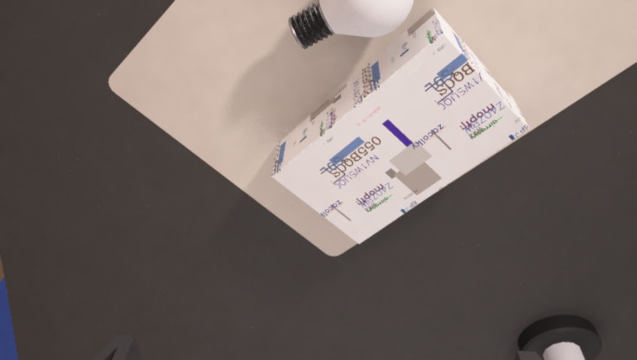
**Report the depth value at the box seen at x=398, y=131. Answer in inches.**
About 15.7 inches.

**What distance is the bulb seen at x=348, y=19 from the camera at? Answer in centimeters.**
About 34.6 centimeters.

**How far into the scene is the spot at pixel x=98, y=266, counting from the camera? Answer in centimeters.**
About 57.7 centimeters.

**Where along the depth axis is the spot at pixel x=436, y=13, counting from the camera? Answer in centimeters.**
About 38.3 centimeters.

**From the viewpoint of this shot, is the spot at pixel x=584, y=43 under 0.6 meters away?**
Yes.

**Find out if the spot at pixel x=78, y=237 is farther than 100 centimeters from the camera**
No.

